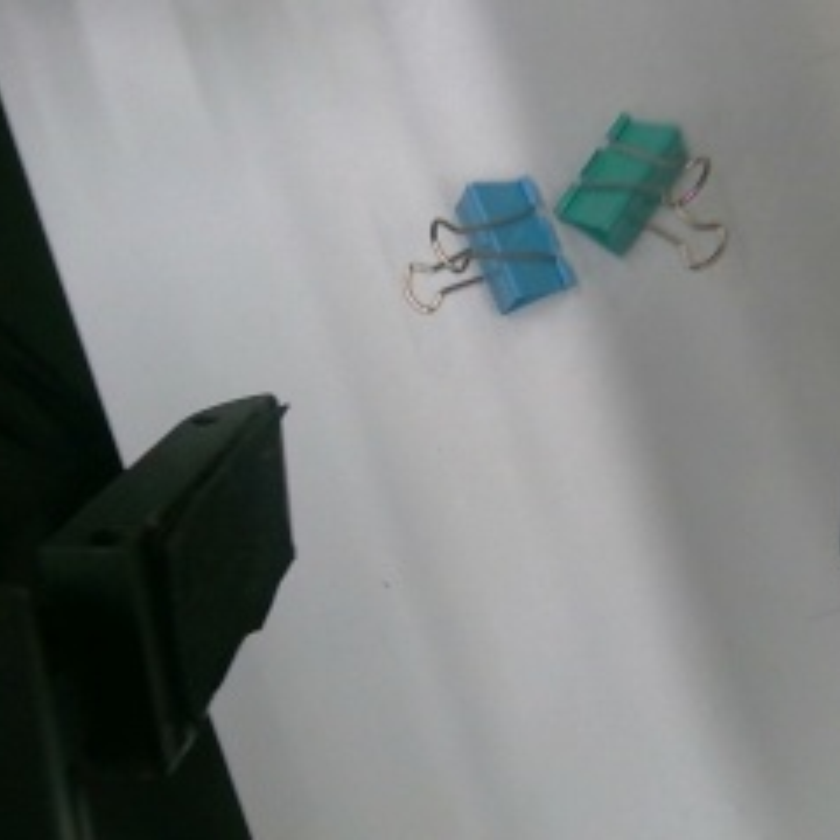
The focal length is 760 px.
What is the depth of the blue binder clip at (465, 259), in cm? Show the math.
Actual span ≈ 5.4 cm
Opposite edges: (405, 285), (546, 224)
Span in pixels = √((546 - 405)² + (285 - 224)²) = 154 px
Depth = focal length · actual span / span in pixels = 760 · 5.4 / 154 = 26.6 cm
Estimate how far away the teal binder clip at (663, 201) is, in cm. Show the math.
Actual span ≈ 5.6 cm
Opposite edges: (592, 156), (727, 242)
Span in pixels = √((727 - 592)² + (242 - 156)²) = 160 px
Depth = focal length · actual span / span in pixels = 760 · 5.6 / 160 = 26.6 cm
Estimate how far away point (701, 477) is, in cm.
26.7
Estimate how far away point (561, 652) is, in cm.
26.8
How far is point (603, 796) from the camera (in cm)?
26.7
